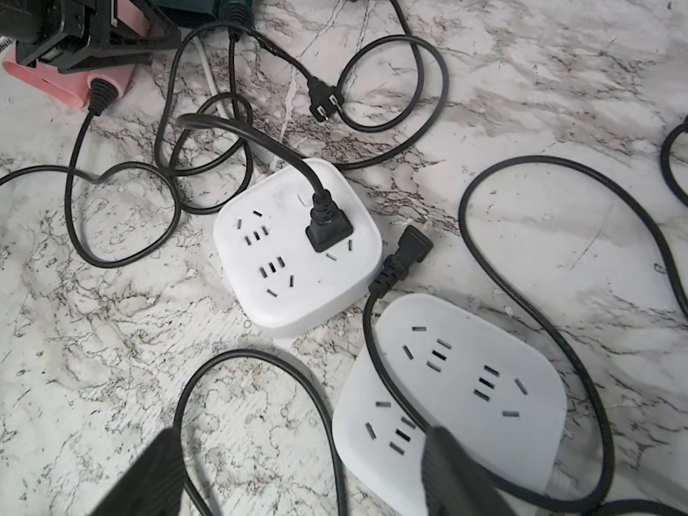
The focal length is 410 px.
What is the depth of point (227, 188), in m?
0.335
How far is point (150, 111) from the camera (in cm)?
39.5
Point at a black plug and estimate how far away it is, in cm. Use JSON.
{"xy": [329, 227], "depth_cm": 25.5}
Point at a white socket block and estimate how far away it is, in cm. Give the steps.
Position in the image: (293, 286)
Endpoints: (259, 183), (337, 313)
Size in the image = √((337 − 259)² + (313 − 183)²) = 152 px
Actual size ≈ 10.2 cm
Distance = focal length × actual size / size in the image = 410 × 10.2 / 152 = 27.5 cm
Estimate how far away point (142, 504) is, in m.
0.074
